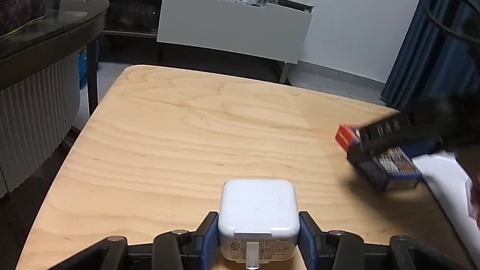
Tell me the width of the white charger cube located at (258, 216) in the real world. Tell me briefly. Around 1.4 inches across.
